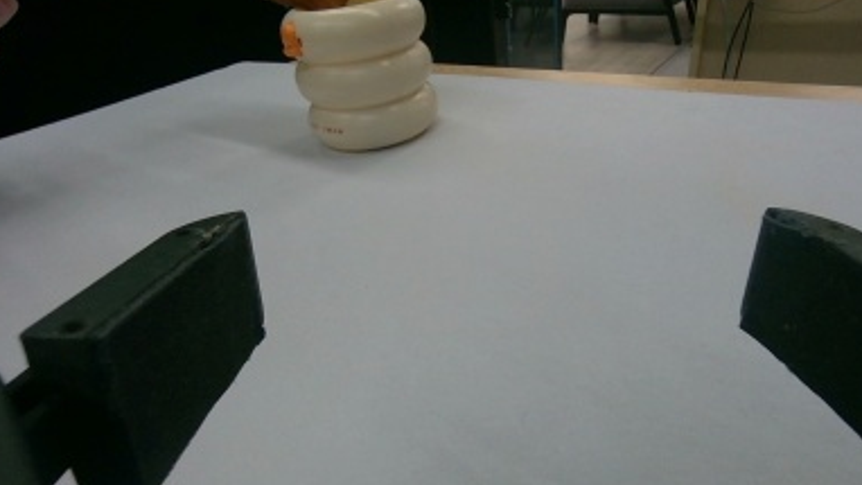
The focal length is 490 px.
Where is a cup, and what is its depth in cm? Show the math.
Location: (362, 71)
Edges: (347, 3), (383, 146)
Span in the image = √((383 − 347)² + (146 − 3)²) = 147 px
Actual span ≈ 9.7 cm
Distance = focal length × actual span / span in the image = 490 × 9.7 / 147 = 32.3 cm
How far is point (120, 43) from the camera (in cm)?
80.8
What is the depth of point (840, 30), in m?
1.202
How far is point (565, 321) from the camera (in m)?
0.200
